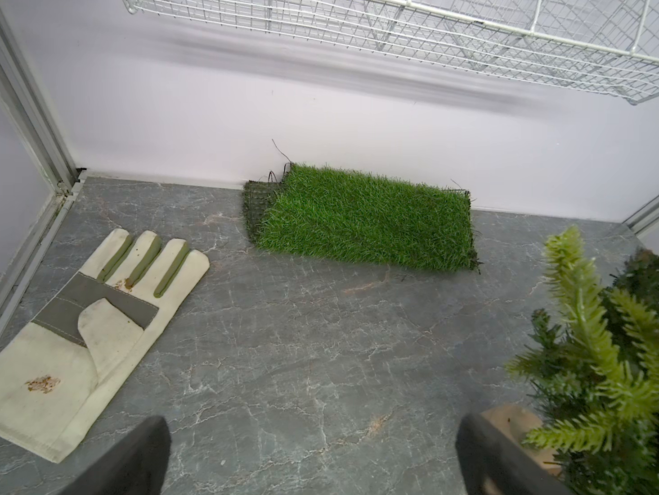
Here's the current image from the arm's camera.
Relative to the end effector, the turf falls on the right.
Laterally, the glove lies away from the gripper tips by 0.253 m to the left.
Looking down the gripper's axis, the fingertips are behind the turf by 0.400 m.
